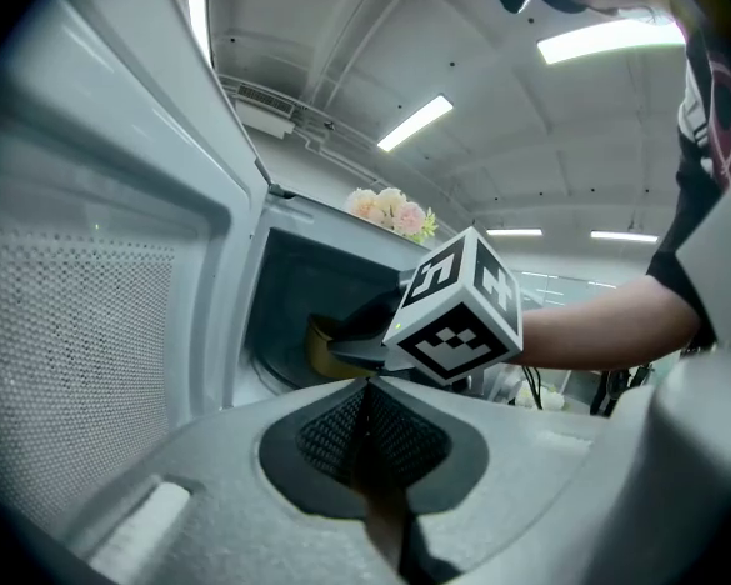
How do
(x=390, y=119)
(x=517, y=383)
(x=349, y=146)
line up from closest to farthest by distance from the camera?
1. (x=517, y=383)
2. (x=390, y=119)
3. (x=349, y=146)

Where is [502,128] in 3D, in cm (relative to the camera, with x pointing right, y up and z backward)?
(203.3, 243.6, -184.4)

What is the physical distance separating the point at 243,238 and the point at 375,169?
12.263ft

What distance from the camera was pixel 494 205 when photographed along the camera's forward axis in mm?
3804

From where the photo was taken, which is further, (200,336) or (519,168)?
(519,168)

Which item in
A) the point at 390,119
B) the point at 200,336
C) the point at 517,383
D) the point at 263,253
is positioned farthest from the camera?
the point at 390,119

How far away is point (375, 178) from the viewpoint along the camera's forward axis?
303.3 cm

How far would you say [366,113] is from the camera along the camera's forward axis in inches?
92.36

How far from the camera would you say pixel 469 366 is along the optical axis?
4.38 inches

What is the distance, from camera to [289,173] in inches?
109.59

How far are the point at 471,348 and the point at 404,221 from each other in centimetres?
18.5

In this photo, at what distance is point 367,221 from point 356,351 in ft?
0.420

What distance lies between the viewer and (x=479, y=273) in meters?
0.097

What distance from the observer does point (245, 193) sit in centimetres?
9.4

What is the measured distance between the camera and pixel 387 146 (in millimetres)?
2184

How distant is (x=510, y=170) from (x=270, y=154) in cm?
431.8

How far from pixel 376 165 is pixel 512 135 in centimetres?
237.1

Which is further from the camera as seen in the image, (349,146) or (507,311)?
(349,146)

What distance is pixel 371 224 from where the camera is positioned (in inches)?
6.74

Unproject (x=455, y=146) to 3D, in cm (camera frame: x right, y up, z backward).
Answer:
(156.4, 254.5, -259.2)

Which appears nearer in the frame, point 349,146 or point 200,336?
point 200,336

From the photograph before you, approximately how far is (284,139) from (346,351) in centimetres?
386.1

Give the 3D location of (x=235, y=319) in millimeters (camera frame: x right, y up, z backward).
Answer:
(-108, -23, -140)
